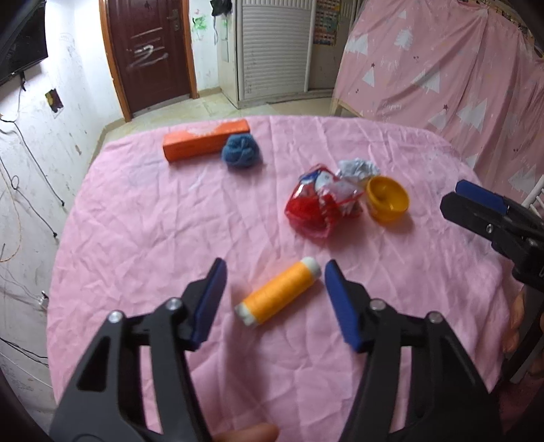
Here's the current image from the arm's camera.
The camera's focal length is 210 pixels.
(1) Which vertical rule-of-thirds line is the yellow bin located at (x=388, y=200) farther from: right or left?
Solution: left
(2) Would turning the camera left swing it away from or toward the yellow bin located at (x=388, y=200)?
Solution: away from
